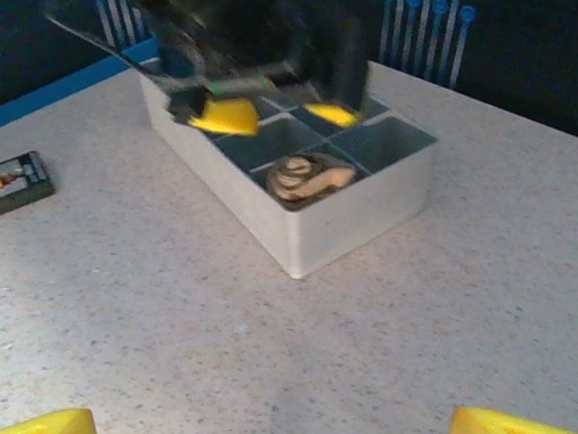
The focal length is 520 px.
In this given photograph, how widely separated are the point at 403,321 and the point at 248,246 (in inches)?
6.04

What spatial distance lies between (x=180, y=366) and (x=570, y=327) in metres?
0.30

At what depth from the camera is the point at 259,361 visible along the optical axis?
384 millimetres

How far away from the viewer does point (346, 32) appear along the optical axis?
303mm

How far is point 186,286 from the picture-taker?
44.2 centimetres

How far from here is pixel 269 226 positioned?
427mm

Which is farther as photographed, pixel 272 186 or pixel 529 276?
pixel 529 276

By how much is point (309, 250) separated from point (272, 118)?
0.456 ft

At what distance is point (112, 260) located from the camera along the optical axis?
46.7cm

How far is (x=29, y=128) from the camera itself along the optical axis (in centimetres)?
64.5

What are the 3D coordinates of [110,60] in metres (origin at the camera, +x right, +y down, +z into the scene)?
(-0.273, -0.239, 0.792)

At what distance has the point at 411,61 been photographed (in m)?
0.70

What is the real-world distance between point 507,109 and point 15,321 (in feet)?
1.91

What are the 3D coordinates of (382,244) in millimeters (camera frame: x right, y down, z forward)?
(83, 25, 468)

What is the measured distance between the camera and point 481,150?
56.6 centimetres

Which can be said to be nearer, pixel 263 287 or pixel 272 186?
pixel 272 186

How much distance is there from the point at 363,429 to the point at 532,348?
14.3 centimetres

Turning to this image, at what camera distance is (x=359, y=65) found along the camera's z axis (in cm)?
31.4

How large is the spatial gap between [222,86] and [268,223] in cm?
15.9

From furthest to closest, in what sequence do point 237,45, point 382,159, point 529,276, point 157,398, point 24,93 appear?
1. point 24,93
2. point 382,159
3. point 529,276
4. point 157,398
5. point 237,45

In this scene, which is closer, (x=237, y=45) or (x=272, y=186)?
(x=237, y=45)

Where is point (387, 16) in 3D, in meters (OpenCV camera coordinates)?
(0.129, -0.262, 0.699)

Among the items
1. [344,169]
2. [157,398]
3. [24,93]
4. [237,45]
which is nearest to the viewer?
[237,45]
